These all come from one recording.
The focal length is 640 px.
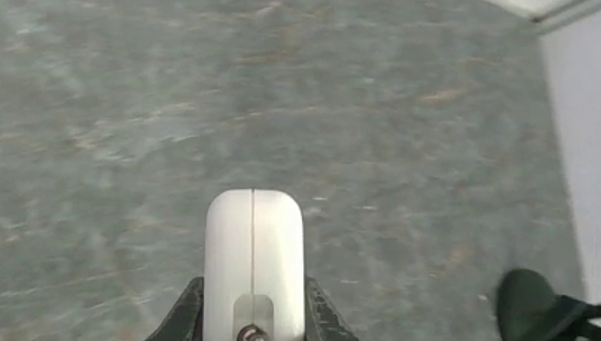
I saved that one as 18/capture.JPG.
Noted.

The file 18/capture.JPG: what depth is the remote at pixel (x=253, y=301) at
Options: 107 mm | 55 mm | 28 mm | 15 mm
107 mm
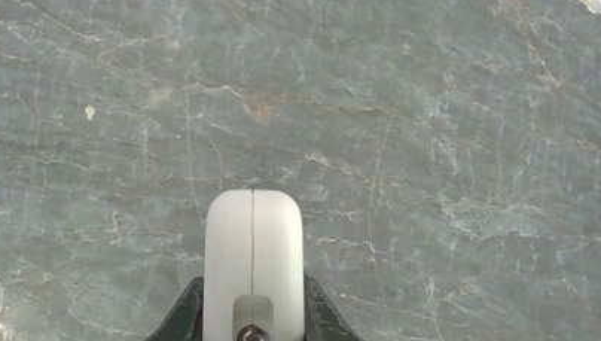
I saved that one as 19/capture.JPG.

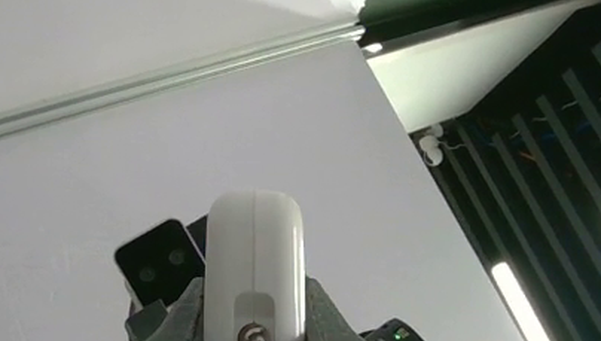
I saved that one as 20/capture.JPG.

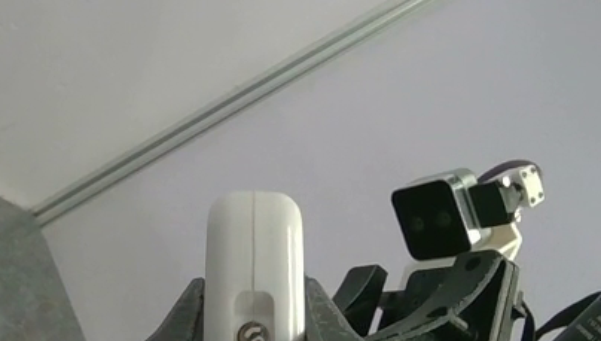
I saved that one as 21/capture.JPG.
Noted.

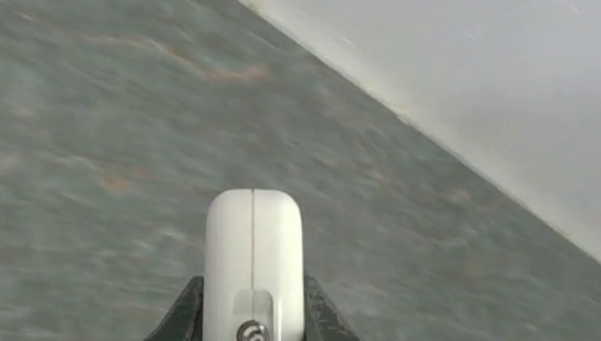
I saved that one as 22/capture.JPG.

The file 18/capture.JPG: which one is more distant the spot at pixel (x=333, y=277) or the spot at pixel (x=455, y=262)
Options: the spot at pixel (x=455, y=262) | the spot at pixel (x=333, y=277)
the spot at pixel (x=455, y=262)
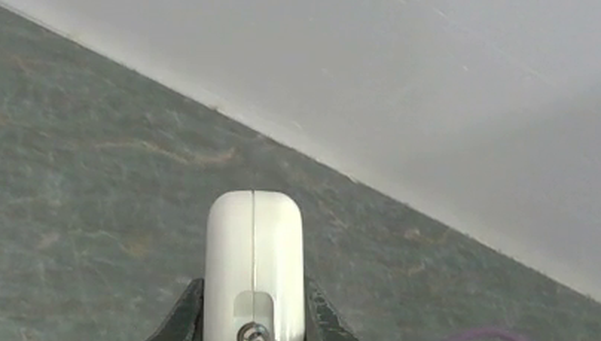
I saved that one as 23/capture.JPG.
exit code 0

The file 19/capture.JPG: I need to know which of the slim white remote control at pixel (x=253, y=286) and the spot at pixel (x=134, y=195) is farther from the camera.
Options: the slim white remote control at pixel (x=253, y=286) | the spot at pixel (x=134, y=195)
the spot at pixel (x=134, y=195)
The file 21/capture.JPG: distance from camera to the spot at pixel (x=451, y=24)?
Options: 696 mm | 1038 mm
1038 mm
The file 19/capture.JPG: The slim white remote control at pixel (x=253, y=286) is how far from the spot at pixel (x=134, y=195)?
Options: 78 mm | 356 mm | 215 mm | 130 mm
356 mm
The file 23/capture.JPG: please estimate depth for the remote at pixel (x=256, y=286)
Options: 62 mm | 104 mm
104 mm
